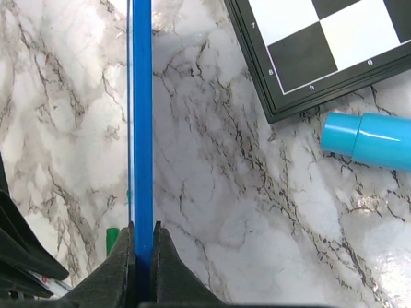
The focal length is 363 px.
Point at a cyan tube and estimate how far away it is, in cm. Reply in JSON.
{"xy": [392, 144], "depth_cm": 21.2}
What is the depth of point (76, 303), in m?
0.07
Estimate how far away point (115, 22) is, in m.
0.32
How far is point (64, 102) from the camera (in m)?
0.35
